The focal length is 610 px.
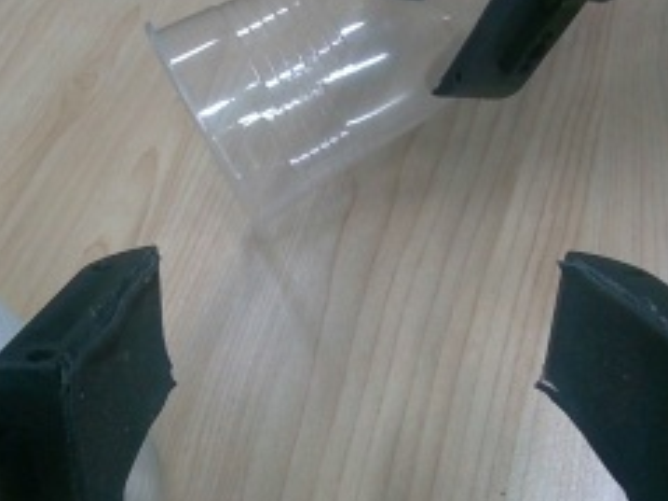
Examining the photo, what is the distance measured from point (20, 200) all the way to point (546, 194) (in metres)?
0.219

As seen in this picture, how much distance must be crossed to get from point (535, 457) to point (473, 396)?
0.080ft

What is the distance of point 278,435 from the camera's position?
0.617ft

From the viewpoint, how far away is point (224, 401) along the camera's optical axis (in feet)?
0.645

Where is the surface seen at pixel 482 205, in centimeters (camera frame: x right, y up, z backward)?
(5.4, 1.6, -22.6)

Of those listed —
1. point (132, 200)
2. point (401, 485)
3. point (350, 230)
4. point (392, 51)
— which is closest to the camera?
point (401, 485)

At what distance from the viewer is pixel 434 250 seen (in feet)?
0.716

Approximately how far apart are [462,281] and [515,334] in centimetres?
2.5

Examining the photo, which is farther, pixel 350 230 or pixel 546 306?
pixel 350 230

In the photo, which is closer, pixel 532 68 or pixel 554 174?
pixel 532 68

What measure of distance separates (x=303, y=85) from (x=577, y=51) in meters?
0.139

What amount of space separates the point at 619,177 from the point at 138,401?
0.197 metres

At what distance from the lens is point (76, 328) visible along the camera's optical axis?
2.88 inches

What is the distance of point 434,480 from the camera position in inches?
6.88

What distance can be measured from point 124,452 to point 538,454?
0.433 ft

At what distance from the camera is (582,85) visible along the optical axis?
0.829 feet

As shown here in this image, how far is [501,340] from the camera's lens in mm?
196

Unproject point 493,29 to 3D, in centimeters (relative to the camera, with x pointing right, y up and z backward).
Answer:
(4.1, 5.8, -16.3)

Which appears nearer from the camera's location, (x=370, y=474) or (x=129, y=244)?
(x=370, y=474)

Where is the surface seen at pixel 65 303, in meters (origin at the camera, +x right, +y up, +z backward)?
(-0.037, -0.007, -0.081)

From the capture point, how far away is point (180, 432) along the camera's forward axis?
0.193m

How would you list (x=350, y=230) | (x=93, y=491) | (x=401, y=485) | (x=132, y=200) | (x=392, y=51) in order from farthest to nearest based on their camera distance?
(x=132, y=200) → (x=350, y=230) → (x=392, y=51) → (x=401, y=485) → (x=93, y=491)

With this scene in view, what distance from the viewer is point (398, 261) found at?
0.218 meters
